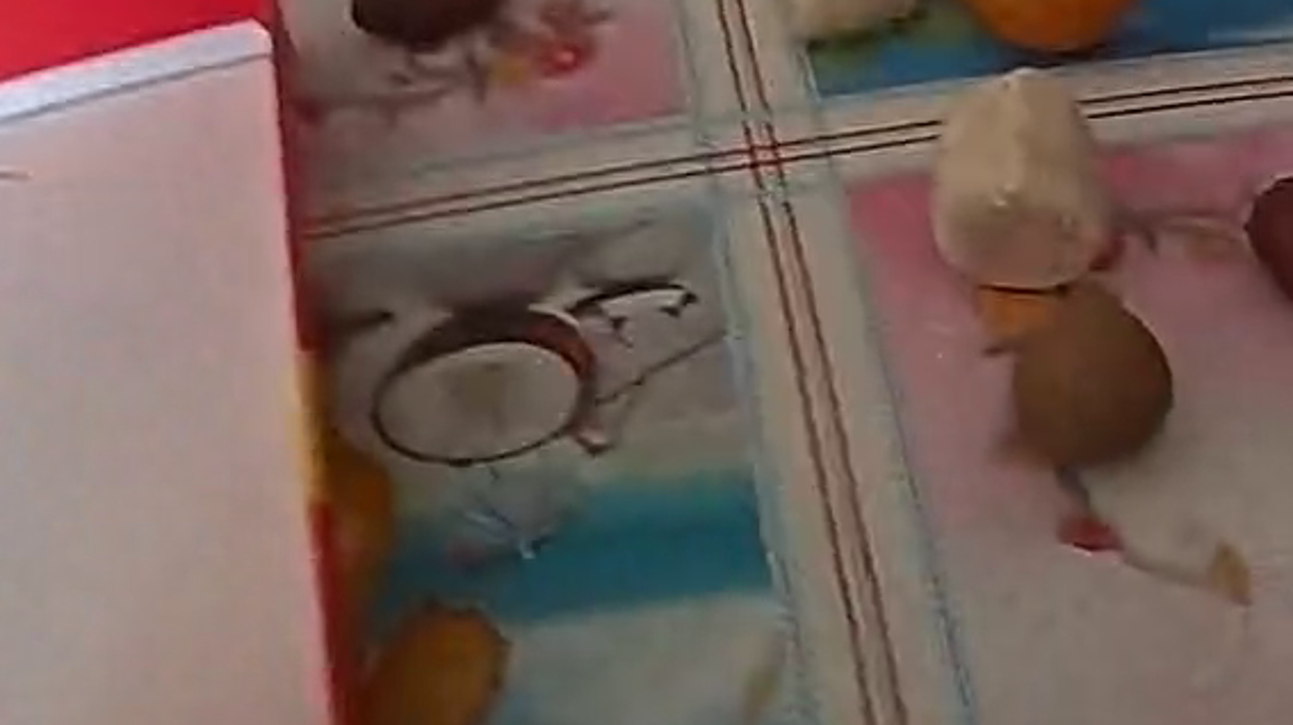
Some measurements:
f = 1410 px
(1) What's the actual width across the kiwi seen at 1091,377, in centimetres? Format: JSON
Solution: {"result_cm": 2.2}
